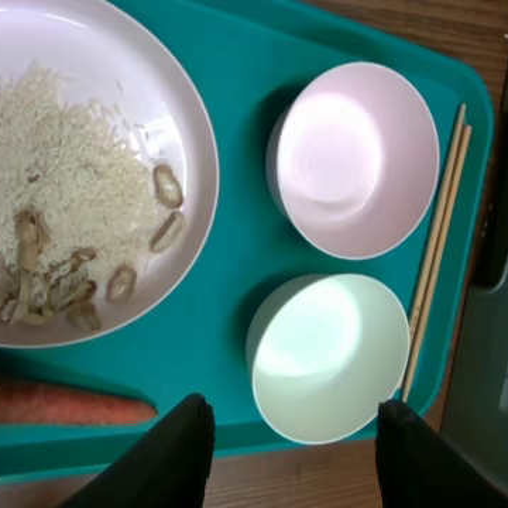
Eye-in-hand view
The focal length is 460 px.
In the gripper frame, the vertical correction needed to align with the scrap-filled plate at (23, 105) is 3.9 cm up.
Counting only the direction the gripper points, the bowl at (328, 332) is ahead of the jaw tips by 21.6 cm.
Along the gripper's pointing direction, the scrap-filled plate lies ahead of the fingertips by 17.3 cm.
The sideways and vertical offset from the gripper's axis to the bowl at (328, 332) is 2.4 cm right and 13.2 cm down.
